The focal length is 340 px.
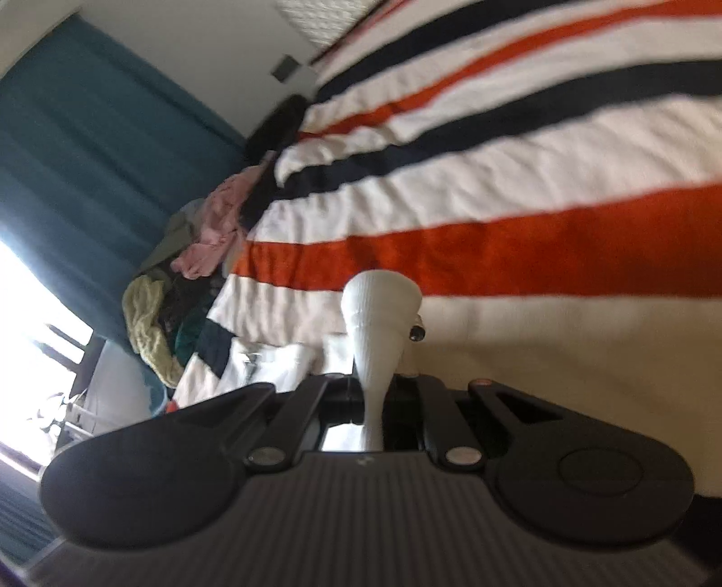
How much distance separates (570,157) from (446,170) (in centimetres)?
15.5

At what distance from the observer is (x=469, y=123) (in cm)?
37.0

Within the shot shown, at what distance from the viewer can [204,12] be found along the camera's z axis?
103.9 centimetres

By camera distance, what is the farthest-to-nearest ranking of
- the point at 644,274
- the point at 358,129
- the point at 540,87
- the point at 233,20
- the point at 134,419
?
1. the point at 134,419
2. the point at 233,20
3. the point at 358,129
4. the point at 540,87
5. the point at 644,274

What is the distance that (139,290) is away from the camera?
1325 mm

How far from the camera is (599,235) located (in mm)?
199

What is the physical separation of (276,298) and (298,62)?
128.8cm

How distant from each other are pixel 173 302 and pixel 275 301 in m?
0.986

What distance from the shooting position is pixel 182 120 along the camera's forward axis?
1.640 metres

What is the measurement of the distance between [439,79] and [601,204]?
387 millimetres

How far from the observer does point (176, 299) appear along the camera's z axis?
1263 mm

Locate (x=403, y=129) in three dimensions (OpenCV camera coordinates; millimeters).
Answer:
(57, -235, 486)

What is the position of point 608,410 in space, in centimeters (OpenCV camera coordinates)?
(14.0, 7.6, 14.7)

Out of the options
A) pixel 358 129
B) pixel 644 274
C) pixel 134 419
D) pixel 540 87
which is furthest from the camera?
pixel 134 419

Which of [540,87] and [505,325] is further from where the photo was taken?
[540,87]

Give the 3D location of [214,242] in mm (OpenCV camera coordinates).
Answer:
(-623, -155, 1268)

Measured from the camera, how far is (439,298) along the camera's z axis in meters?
0.299

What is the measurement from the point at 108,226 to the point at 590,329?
1920 millimetres

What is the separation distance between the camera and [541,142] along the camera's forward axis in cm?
27.4

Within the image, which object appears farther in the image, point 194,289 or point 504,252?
point 194,289

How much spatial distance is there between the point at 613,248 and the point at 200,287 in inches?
54.68

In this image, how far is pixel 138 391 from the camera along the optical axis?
4.644ft

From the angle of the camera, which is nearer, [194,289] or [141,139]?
[194,289]
